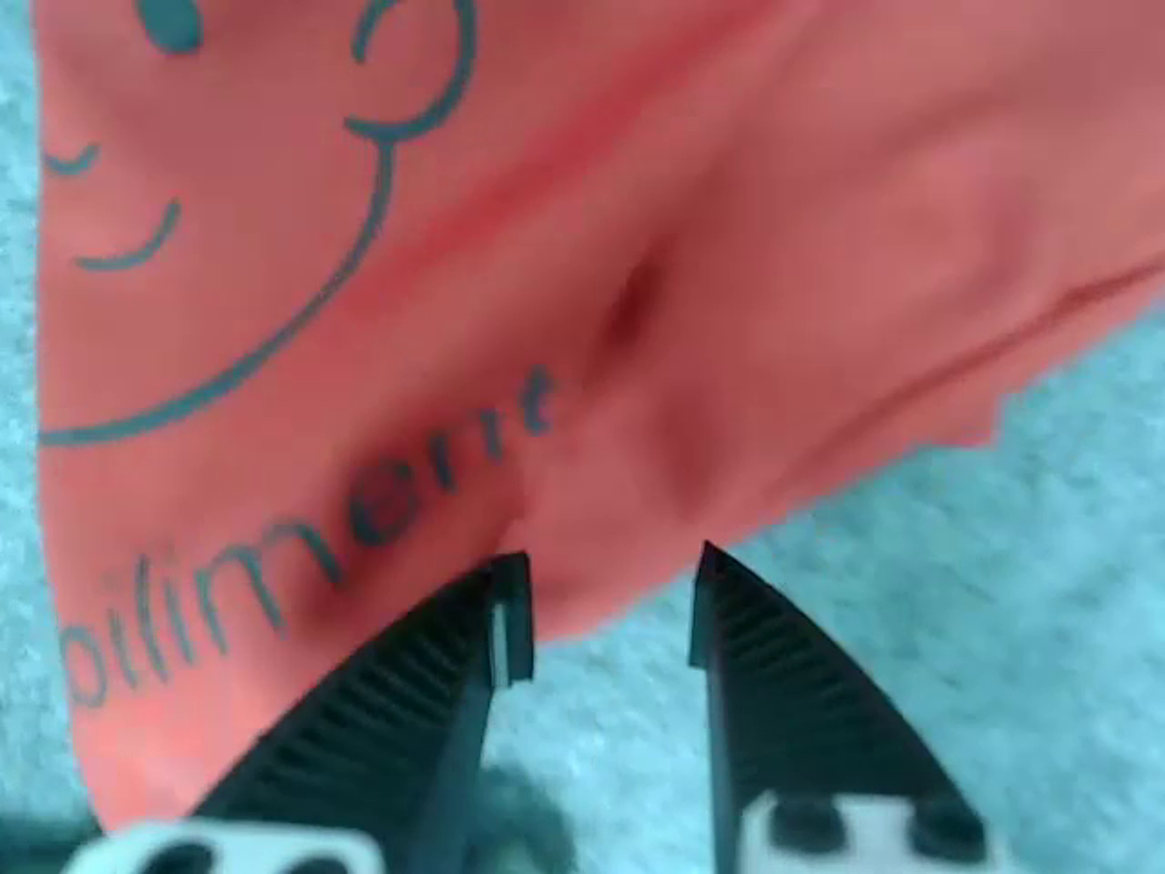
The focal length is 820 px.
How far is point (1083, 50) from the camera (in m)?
0.125
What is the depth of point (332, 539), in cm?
14.1
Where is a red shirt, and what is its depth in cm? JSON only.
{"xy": [547, 275], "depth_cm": 13.3}
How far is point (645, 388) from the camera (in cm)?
14.5
